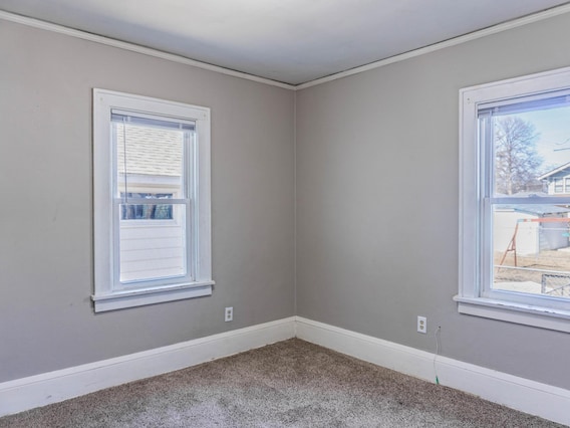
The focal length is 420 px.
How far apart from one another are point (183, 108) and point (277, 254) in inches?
61.6

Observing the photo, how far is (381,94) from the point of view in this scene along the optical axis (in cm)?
334

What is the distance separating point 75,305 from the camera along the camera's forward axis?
111 inches

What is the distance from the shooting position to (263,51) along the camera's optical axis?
3174 millimetres

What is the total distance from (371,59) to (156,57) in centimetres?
166

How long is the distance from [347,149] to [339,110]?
0.36 meters

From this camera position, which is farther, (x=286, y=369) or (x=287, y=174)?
(x=287, y=174)

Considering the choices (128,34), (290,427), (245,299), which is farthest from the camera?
(245,299)

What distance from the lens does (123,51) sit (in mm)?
3015

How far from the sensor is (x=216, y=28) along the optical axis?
276 cm

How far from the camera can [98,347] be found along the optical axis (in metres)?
2.92

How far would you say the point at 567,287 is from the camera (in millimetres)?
2459

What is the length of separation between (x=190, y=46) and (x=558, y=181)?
2.63 meters

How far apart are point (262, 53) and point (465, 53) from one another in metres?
1.47

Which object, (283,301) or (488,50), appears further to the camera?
(283,301)

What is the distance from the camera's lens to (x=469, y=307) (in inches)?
110

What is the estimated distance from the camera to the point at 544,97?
8.17 feet

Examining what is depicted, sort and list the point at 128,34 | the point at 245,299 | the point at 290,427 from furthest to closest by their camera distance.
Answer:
the point at 245,299 → the point at 128,34 → the point at 290,427

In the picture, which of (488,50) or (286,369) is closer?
(488,50)

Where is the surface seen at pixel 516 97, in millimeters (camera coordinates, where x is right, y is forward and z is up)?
(1455, 2587, 729)

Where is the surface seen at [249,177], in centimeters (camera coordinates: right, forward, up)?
(-32, 374, 33)

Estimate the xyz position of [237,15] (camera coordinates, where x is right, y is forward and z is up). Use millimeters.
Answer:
(-290, 2562, 1210)

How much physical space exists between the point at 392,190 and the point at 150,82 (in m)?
2.02
